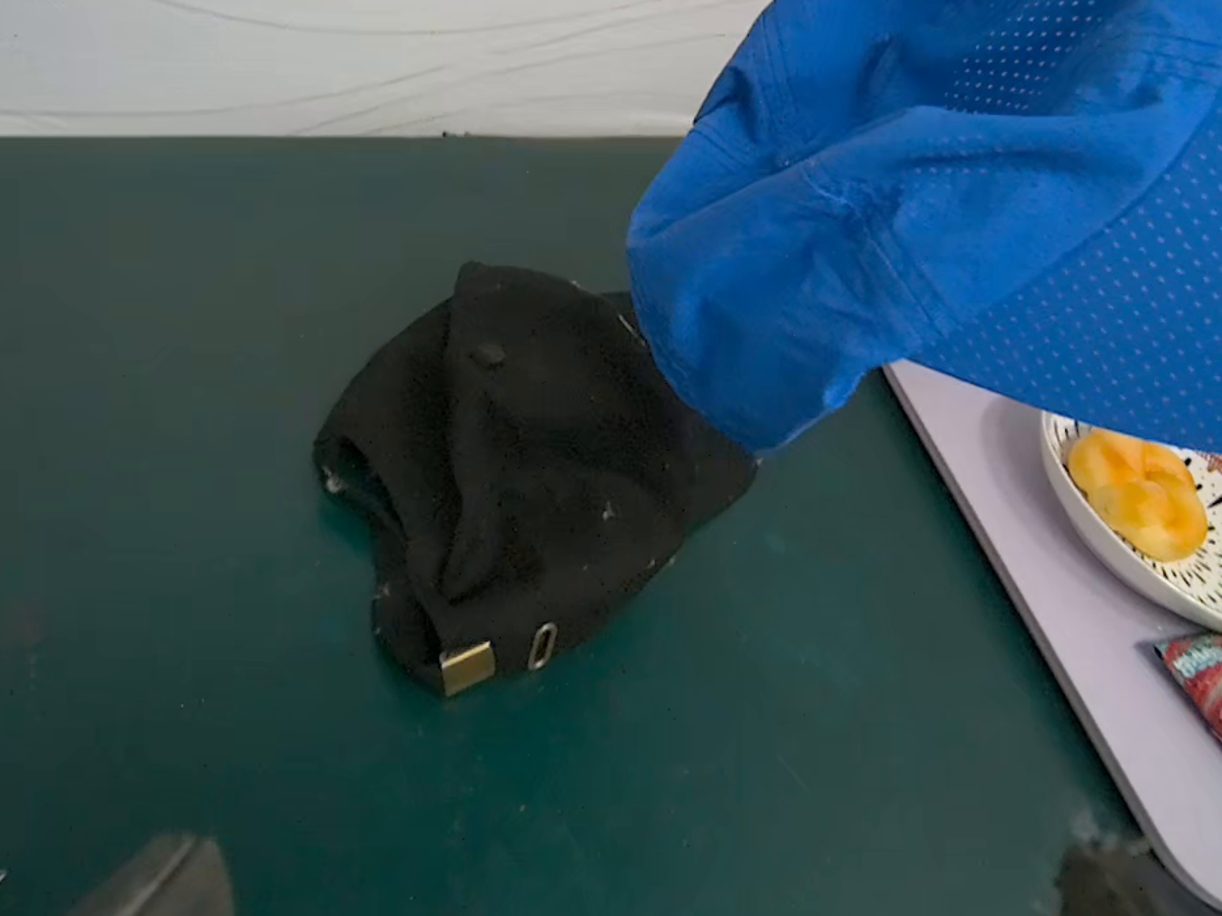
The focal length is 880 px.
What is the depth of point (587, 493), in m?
0.385
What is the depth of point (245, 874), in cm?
28.3
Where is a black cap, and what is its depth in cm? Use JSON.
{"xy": [526, 464], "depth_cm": 37.2}
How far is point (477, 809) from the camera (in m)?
0.324
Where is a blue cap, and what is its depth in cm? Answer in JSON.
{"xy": [1091, 153], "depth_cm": 20.0}
